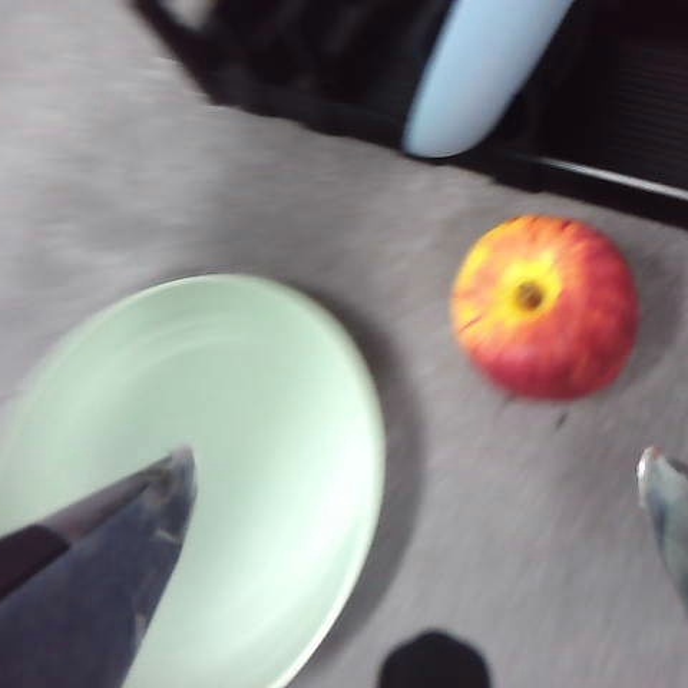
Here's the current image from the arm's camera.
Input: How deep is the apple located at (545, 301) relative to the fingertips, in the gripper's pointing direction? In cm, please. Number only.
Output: 10.6
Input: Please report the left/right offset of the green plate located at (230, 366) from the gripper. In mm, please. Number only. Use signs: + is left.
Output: 99
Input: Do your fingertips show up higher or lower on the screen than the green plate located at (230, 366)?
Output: lower
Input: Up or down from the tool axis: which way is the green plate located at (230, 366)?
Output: down
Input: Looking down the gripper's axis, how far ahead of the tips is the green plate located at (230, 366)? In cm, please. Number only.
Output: 18.9
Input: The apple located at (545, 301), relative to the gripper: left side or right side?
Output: right
